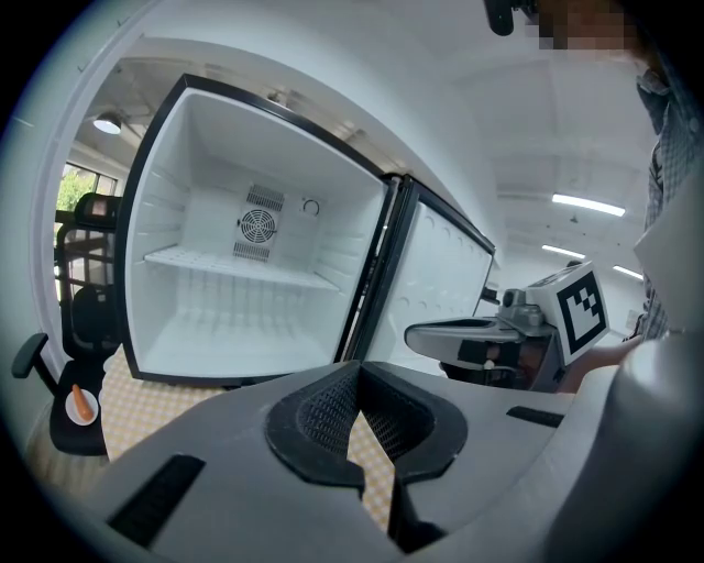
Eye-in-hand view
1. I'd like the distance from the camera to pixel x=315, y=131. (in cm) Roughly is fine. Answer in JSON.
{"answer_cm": 20}
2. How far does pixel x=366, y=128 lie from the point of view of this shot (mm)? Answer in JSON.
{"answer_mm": 1103}
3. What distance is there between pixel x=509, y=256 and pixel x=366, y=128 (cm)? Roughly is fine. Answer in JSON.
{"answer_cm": 603}
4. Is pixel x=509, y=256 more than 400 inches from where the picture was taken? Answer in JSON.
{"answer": false}
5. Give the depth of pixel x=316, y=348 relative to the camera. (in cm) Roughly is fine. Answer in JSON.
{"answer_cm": 39}
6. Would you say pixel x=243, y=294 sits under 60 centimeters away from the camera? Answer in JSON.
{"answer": true}
